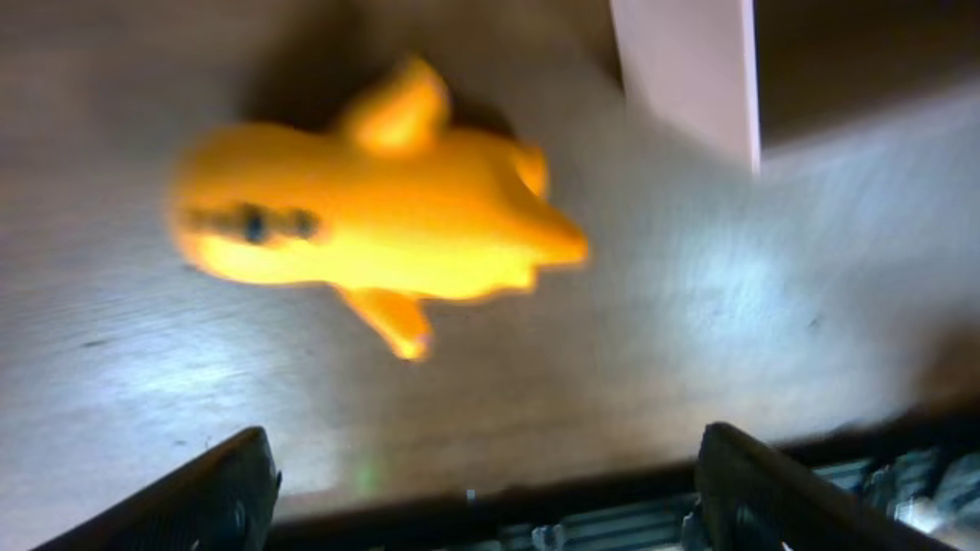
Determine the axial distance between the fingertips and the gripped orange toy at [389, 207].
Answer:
8.7 centimetres
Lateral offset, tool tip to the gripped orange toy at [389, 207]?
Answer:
3.3 centimetres left
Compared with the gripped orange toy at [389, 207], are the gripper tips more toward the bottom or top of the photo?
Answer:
bottom
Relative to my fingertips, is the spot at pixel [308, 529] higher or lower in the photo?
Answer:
lower
